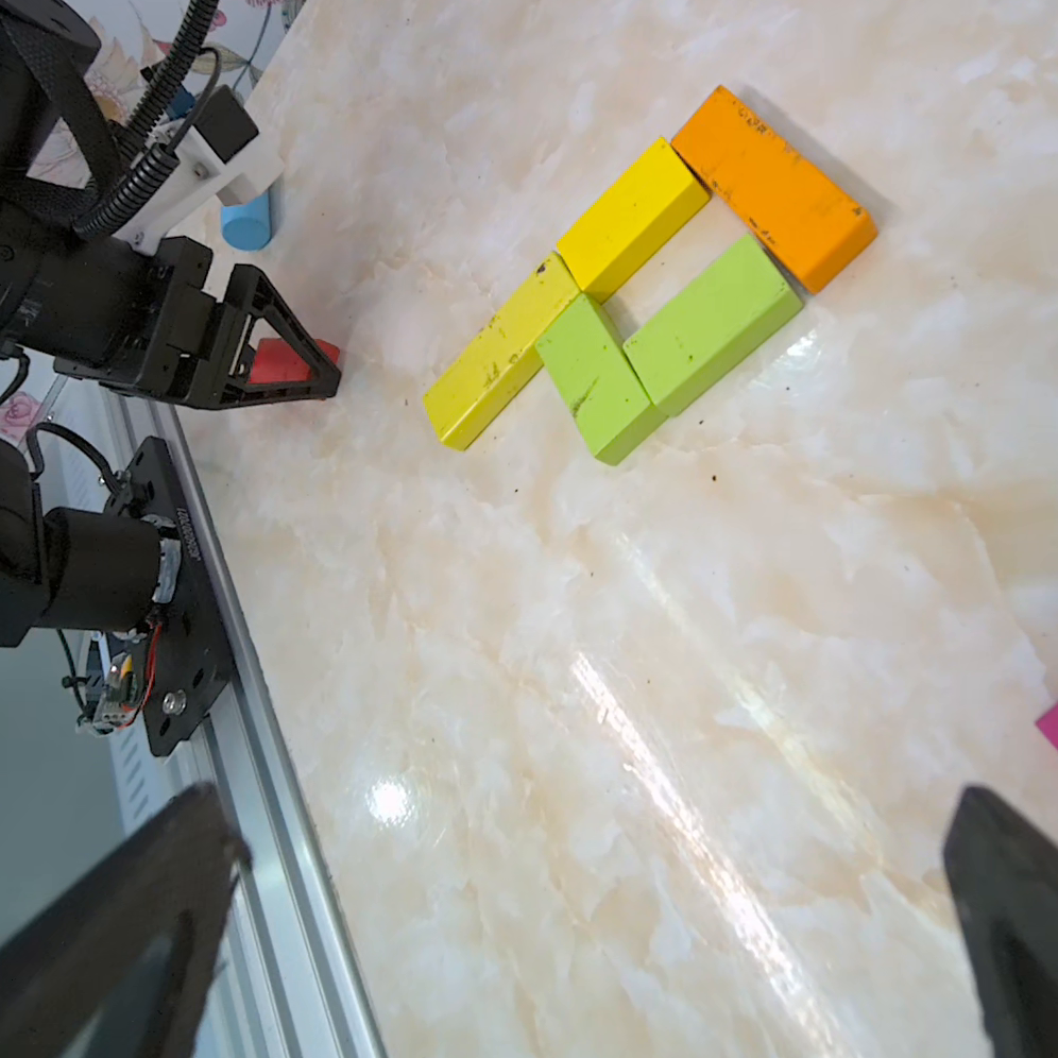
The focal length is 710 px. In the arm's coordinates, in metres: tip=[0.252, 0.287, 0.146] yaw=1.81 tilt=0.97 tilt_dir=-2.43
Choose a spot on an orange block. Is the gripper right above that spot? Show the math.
Orange block: pixel (807, 221)
Where the gripper would land: (864, 784)
Error right in the picture ≈ 0.004 m
Error up in the picture ≈ 0.164 m
Picture right, in the arm's axes = (cos(yaw), sin(yaw)) = (cos(1.81), sin(1.81)) = (-0.237, 0.972)
Picture up, in the arm's axes = (-sin(yaw), cos(yaw)) = (-0.972, -0.237)
Move = error right × picture right + error up × picture up = 0.004 × (-0.237, 0.972) + 0.164 × (-0.972, -0.237) = (-0.160, -0.035) m
Target = tip + move = (0.252, 0.287) + (-0.160, -0.035) = (0.092, 0.252) m
Length of the move = √((-0.160)² + (-0.035)²) = 0.164 m
Lined up (within 0.02 m)? 0.164 ≥ 0.02, so no
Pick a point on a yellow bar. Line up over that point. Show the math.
Yellow bar: pixel (496, 362)
Where the gripper would land: (864, 784)
Error right in the picture ≈ -0.133 m
Error up in the picture ≈ 0.149 m
Picture right, in the arm's axes = (cos(yaw), sin(yaw)) = (cos(1.81), sin(1.81)) = (-0.237, 0.972)
Picture up, in the arm's axes = (-sin(yaw), cos(yaw)) = (-0.972, -0.237)
Move = error right × picture right + error up × picture up = -0.133 × (-0.237, 0.972) + 0.149 × (-0.972, -0.237) = (-0.113, -0.165) m
Target = tip + move = (0.252, 0.287) + (-0.113, -0.165) = (0.139, 0.122) m
Length of the move = √((-0.113)² + (-0.165)²) = 0.200 m
Lined up to begin with (within 0.02 m)? 0.200 ≥ 0.02, so no
